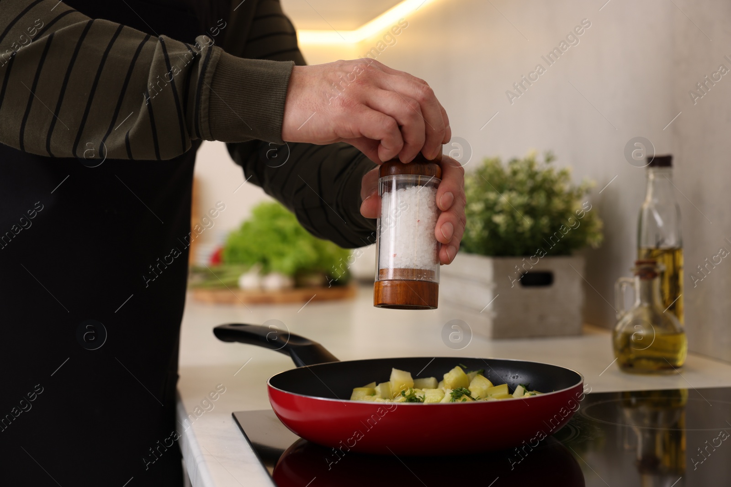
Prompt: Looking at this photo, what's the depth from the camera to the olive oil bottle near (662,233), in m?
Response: The olive oil bottle near (662,233) sits about 1.298 m away.

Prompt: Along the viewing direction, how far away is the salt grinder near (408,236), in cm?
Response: About 88.8 cm.

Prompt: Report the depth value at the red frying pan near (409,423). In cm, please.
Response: The camera is 80.8 cm from the red frying pan near (409,423).

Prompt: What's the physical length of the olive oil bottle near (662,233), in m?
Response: Around 0.217 m, longest side.

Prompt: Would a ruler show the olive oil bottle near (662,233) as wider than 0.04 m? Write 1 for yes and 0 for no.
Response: 1

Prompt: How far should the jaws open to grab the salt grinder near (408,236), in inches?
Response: Best guess: 2.1 in.

